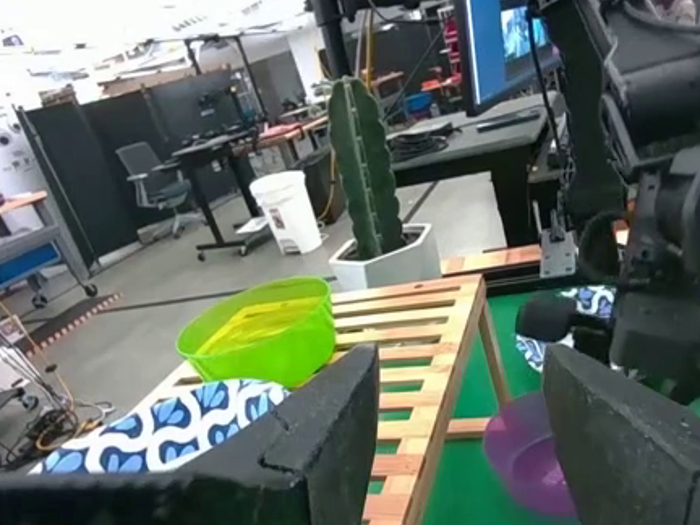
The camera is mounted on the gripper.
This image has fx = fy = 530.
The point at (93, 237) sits 5.46 m from the camera.
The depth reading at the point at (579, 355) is 0.09 m.
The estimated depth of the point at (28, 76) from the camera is 5.18 m.
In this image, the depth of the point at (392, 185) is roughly 0.69 m.
